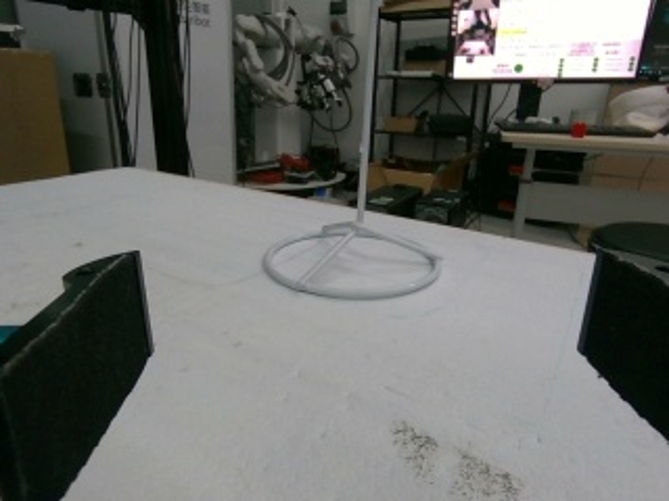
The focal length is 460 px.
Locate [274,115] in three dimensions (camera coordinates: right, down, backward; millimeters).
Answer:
(-435, -981, -3282)

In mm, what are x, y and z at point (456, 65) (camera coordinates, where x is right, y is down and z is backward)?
(445, -677, -1672)

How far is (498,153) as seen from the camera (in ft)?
9.072

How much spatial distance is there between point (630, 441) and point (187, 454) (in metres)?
0.178

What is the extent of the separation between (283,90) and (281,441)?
10.122 ft

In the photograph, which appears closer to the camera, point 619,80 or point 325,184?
point 619,80

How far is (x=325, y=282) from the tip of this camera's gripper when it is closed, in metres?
0.215

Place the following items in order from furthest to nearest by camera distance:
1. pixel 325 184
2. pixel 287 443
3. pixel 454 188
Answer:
pixel 325 184 > pixel 454 188 > pixel 287 443

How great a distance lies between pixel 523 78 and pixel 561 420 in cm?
166.5

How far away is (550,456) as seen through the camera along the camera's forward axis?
0.179m

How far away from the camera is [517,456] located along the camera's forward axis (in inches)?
7.03

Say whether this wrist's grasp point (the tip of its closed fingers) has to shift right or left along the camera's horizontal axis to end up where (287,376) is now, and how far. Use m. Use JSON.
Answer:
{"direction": "left", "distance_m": 0.027}

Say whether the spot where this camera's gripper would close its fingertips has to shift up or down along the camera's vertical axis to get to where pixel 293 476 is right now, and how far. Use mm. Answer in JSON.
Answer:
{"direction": "down", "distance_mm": 77}

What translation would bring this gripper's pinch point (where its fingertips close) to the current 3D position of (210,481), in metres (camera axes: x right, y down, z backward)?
(-0.049, 0.077, -0.049)

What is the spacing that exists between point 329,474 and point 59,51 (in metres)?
2.656

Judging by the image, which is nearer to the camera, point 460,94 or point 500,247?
point 500,247

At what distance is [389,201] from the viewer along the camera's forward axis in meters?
1.775

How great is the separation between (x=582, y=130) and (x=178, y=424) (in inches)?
56.86

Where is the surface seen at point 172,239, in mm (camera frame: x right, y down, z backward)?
(-146, -10, -403)

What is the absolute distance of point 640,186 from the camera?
215.0 centimetres

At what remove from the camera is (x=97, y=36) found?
2052mm

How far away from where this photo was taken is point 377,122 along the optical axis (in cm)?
346.8

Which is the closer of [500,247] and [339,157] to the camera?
[500,247]

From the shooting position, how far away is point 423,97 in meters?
3.387

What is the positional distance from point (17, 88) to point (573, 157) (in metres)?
2.632

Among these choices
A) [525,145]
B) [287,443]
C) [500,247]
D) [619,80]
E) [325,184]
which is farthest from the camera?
[325,184]

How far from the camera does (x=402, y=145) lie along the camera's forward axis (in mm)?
3379
